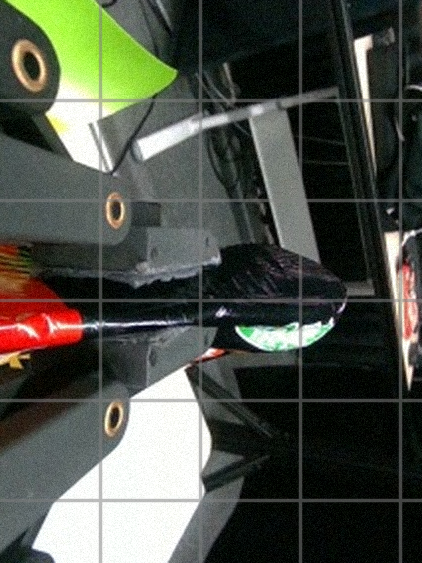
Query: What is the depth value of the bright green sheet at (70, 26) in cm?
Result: Around 12 cm
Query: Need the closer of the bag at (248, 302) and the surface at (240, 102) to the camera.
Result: The bag at (248, 302)
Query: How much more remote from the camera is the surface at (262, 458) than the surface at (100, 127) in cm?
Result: Around 21 cm
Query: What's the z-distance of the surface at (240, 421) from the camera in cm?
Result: Around 158 cm
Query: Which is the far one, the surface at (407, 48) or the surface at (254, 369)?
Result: The surface at (254, 369)
